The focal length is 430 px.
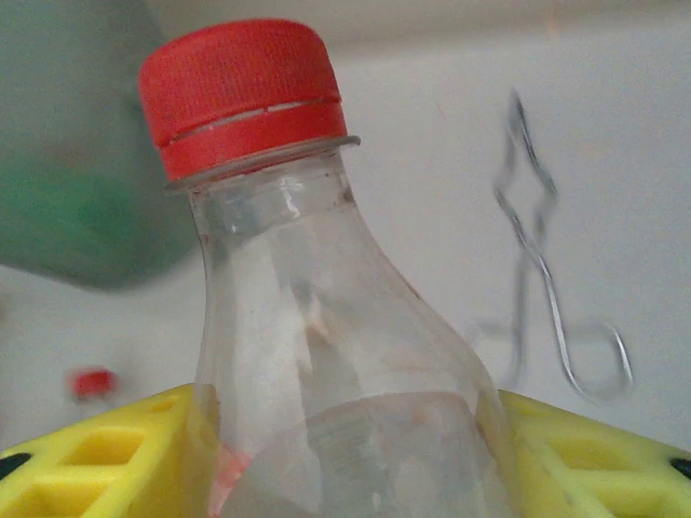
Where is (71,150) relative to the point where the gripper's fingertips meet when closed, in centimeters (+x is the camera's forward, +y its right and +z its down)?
(14.2, -15.4, -9.4)

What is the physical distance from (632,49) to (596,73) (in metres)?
0.04

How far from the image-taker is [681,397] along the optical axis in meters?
0.27

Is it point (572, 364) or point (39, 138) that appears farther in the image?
point (572, 364)

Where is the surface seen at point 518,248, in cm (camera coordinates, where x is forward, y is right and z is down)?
(32.3, 13.4, -0.8)

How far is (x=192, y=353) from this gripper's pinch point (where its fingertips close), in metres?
0.29

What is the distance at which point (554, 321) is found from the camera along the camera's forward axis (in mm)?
300

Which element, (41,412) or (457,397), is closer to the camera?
(457,397)

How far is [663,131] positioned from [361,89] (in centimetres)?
25.6

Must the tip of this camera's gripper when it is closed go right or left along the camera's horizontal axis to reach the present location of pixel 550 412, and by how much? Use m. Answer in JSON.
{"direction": "right", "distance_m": 0.037}

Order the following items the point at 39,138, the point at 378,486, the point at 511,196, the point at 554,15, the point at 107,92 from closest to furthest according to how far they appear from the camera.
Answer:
the point at 378,486
the point at 39,138
the point at 107,92
the point at 511,196
the point at 554,15

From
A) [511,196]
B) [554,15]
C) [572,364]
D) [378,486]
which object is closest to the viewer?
[378,486]

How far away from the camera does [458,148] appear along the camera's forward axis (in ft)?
1.20

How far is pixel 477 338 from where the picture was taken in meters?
0.31

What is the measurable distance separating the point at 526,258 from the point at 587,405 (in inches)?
4.26

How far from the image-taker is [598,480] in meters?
0.06

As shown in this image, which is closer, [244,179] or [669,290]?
[244,179]

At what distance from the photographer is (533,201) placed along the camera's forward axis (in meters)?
0.33

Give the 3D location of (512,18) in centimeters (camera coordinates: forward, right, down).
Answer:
(39.0, 15.7, -22.3)

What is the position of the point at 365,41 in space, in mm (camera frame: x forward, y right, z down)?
(427, 22, -220)

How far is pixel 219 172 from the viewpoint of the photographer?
0.07 meters

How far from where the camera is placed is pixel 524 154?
1.145 feet

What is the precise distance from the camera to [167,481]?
0.221 ft

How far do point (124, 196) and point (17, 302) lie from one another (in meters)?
0.23

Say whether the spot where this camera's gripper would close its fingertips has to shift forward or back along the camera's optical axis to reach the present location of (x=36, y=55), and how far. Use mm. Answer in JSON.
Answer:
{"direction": "forward", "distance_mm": 106}

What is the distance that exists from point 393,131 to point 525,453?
0.35 metres

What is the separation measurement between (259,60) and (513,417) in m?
0.07
